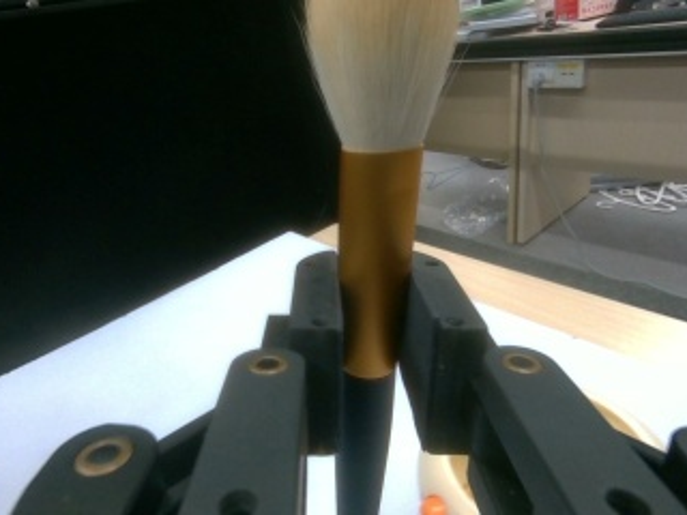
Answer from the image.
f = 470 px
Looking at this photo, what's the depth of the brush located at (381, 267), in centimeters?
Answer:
9.1 centimeters from the camera.
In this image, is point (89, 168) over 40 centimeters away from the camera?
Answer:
Yes
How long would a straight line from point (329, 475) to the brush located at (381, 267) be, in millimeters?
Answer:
I'd say 270 millimeters.
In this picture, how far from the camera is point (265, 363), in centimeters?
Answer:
About 7.2 centimeters.
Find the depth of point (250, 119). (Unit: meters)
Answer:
I'd say 0.973 meters.
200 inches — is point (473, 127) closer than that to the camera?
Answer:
Yes
